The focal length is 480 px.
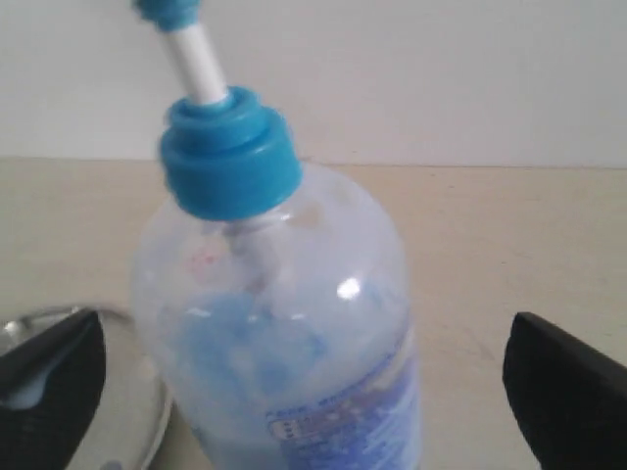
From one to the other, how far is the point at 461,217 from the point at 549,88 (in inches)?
4.78

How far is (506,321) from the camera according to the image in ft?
1.017

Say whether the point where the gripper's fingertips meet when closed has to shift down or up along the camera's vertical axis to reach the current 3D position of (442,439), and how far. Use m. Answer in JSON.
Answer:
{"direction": "down", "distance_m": 0.087}

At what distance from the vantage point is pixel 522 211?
39.0 centimetres

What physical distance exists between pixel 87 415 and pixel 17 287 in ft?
1.247

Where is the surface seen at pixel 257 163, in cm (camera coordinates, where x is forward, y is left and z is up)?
(11.8, 1.3, 1.3)

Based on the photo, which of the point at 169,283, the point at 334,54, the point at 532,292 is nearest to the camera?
the point at 169,283

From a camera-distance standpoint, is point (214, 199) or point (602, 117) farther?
point (602, 117)

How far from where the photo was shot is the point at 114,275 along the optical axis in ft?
1.368

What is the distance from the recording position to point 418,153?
0.455m

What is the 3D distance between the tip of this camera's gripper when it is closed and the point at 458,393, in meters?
0.191

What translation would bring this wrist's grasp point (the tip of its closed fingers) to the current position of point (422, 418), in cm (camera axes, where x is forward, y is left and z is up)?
(14.8, -6.2, -8.0)

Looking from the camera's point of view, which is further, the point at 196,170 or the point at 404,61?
the point at 404,61

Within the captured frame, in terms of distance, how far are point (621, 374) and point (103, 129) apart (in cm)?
57.6

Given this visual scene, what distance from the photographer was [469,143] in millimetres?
434

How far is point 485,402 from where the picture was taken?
10.62 inches

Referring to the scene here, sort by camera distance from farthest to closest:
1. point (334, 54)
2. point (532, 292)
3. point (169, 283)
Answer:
point (334, 54) > point (532, 292) > point (169, 283)

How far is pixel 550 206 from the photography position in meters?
0.388

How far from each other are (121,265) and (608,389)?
40.5cm

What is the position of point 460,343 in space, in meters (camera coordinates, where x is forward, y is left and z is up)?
(0.303, -0.093, -0.080)

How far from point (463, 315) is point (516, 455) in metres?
0.092

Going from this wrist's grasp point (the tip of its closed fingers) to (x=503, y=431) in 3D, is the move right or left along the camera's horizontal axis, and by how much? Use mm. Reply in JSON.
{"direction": "right", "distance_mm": 101}

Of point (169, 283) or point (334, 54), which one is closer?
point (169, 283)

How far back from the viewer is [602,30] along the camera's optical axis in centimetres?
34.8

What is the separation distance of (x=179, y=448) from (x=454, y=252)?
0.753 feet

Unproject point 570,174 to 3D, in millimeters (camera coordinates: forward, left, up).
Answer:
(415, -220, 35)

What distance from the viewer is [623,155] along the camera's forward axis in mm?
403
